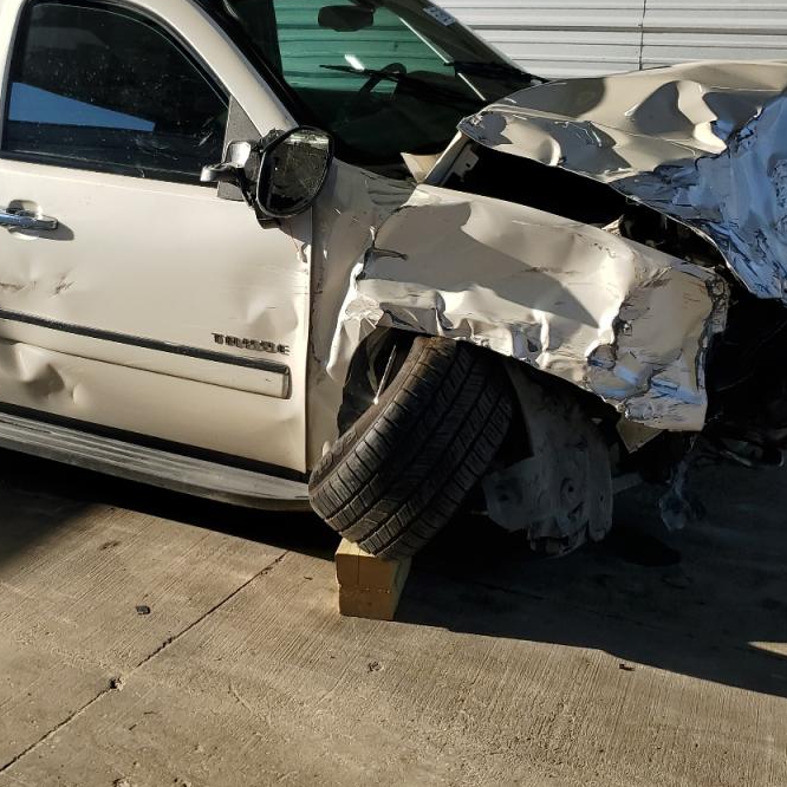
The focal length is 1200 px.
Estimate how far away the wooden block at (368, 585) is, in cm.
342.8
